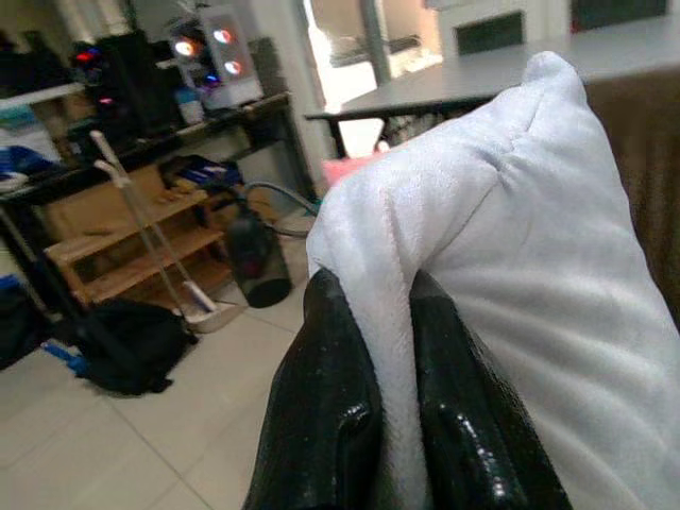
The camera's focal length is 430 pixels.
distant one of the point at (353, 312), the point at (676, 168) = the point at (676, 168)
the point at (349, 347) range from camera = 64 millimeters
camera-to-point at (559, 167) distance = 127 millimeters
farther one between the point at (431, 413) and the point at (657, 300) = the point at (657, 300)
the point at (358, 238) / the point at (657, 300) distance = 113 millimeters
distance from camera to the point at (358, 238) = 76 millimeters
